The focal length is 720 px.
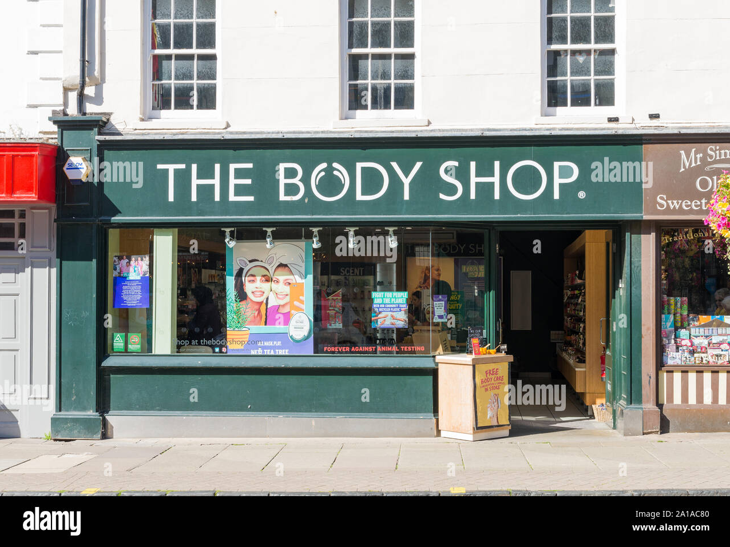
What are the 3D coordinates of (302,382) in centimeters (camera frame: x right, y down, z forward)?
(-87, 153, 1004)

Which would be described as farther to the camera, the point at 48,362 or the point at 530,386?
the point at 530,386

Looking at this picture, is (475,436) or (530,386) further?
(530,386)

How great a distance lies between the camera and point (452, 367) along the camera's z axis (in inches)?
383

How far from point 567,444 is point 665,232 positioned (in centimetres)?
326

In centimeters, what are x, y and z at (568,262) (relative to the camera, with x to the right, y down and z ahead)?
(428, -24, 1506)

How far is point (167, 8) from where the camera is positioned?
1047 cm

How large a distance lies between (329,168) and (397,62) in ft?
6.18

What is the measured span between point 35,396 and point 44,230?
2387 millimetres

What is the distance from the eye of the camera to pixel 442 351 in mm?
10123

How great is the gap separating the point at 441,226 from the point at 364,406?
2.75 m

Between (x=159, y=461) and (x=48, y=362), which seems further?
(x=48, y=362)

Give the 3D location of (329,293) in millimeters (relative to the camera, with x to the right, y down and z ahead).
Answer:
(-504, 287, 10243)

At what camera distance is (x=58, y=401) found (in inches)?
396

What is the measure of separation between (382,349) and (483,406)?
1612 mm

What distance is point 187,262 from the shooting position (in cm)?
1027

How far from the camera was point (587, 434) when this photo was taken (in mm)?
10050

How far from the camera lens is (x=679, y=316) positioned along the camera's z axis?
10024 millimetres

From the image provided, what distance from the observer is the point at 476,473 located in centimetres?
785

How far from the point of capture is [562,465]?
8.15m

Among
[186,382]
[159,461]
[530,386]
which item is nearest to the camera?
[159,461]

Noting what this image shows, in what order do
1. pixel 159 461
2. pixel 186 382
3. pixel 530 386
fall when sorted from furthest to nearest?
pixel 530 386
pixel 186 382
pixel 159 461

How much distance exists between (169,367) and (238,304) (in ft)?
4.31
